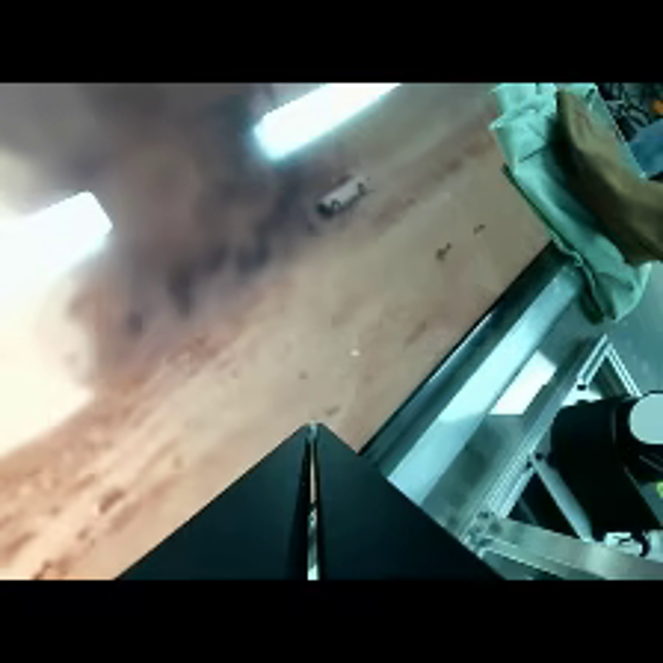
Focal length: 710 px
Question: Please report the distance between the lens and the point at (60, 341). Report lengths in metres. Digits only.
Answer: 0.488

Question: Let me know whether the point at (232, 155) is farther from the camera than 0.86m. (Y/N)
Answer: N.

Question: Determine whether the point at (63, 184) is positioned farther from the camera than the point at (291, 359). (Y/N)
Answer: N.

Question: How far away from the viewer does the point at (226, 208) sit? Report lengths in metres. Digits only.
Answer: 0.602

